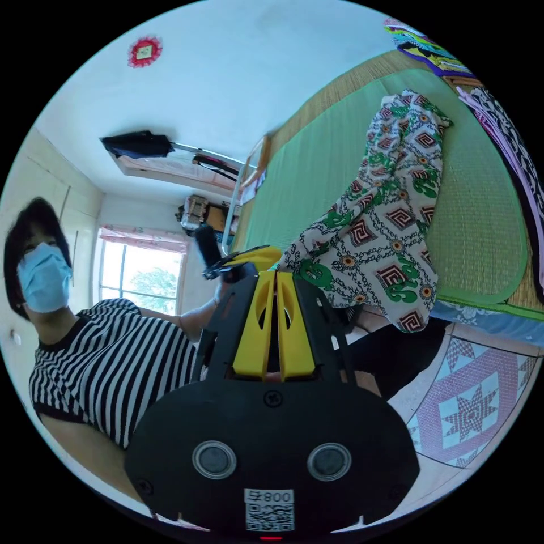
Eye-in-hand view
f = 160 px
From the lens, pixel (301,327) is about 3.0 in away.
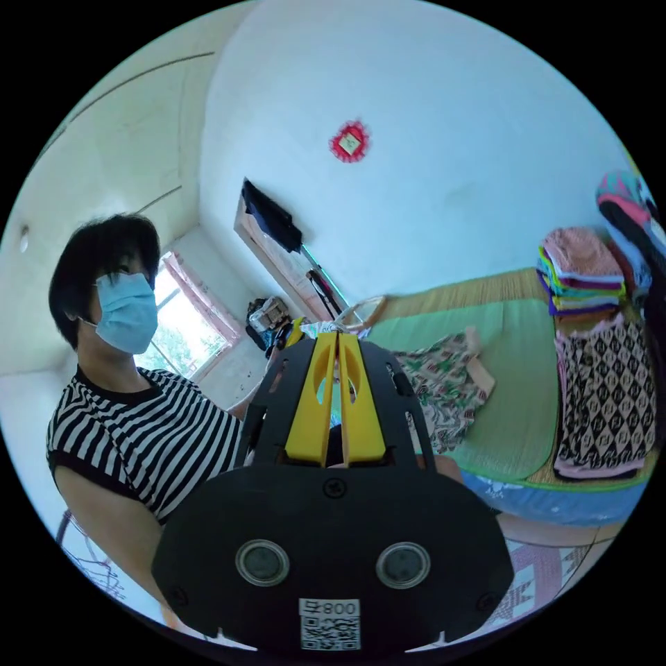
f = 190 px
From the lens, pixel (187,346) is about 123.6 in away.
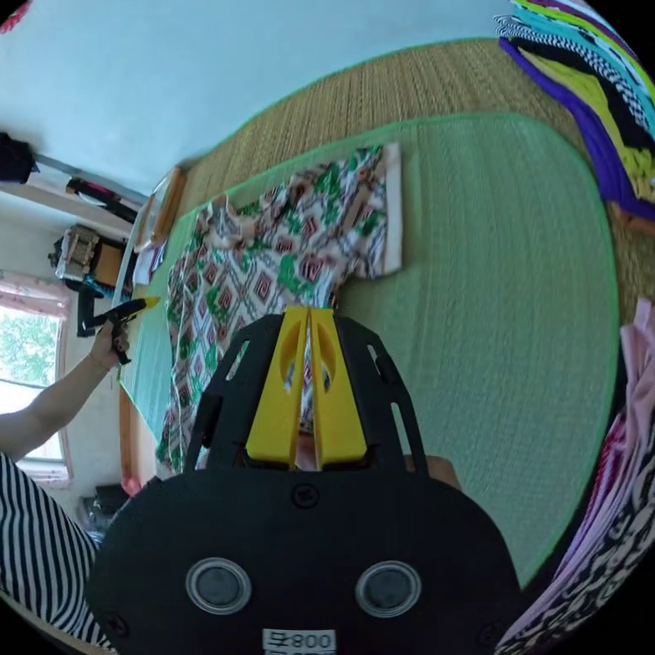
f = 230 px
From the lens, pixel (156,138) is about 22.8 in away.
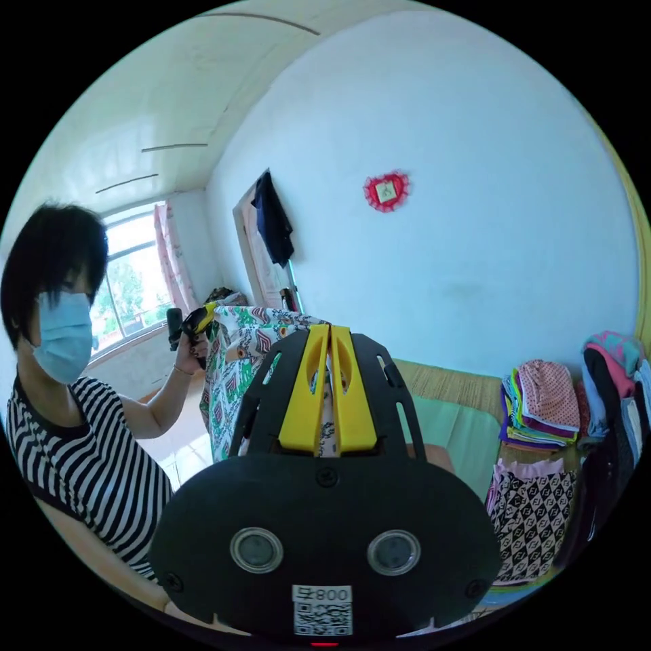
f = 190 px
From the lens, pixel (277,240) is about 60.3 in away.
